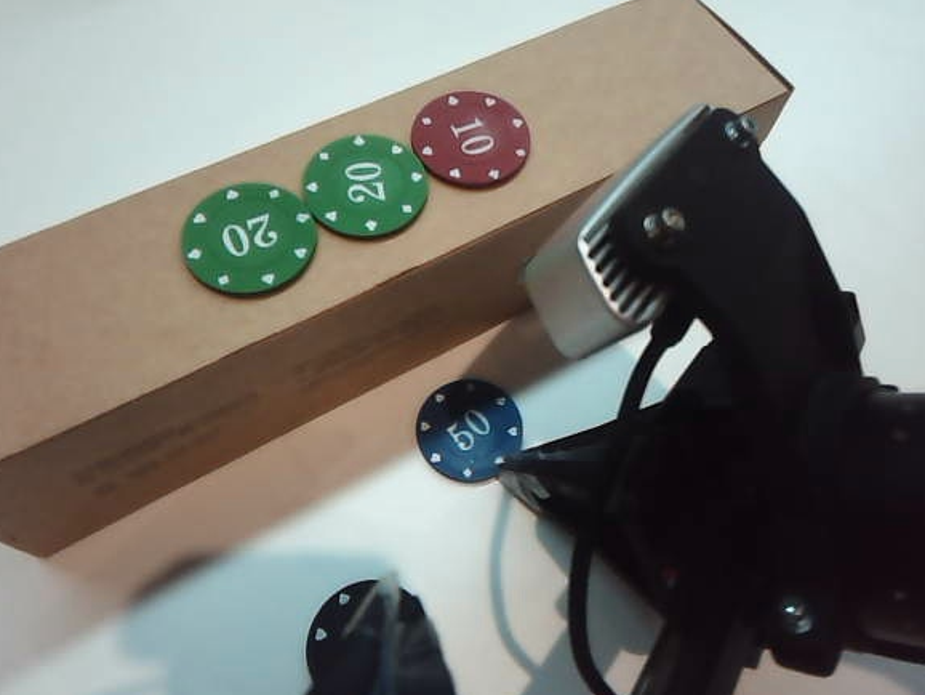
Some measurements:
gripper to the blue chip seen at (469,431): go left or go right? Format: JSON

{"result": "right"}

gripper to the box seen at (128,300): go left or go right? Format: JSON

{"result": "left"}

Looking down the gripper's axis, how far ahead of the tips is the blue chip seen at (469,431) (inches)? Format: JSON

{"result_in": 5.8}

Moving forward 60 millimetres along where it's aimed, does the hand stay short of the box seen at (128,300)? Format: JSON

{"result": true}

